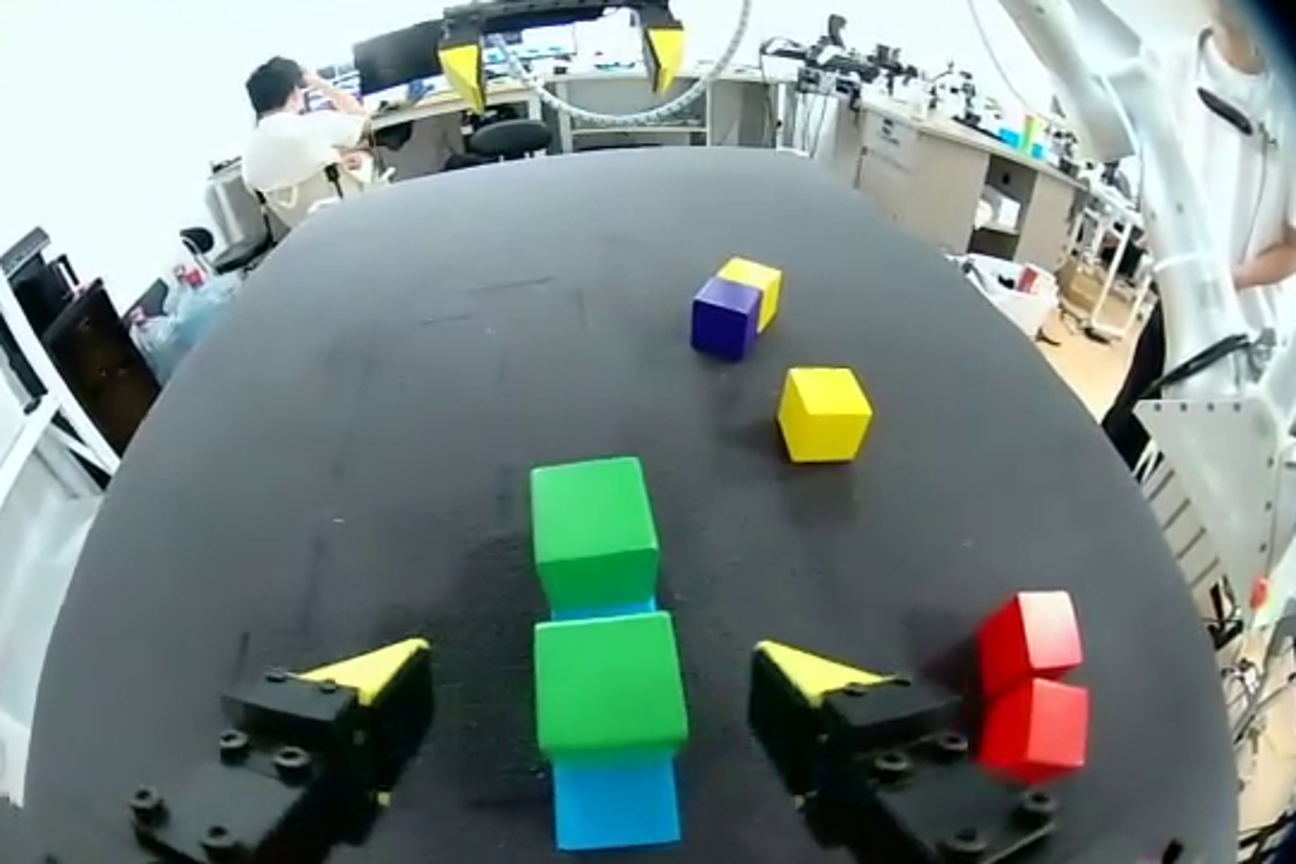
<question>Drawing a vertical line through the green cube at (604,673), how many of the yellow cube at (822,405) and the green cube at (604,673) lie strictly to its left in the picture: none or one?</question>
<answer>none</answer>
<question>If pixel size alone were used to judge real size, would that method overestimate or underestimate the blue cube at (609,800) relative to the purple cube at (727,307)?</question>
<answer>overestimate</answer>
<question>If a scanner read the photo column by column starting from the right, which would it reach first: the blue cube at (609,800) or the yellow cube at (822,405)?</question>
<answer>the yellow cube</answer>
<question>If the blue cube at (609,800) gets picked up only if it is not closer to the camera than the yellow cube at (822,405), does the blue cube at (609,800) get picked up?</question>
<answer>no</answer>
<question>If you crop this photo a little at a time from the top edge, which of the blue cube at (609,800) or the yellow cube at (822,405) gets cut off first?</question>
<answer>the yellow cube</answer>
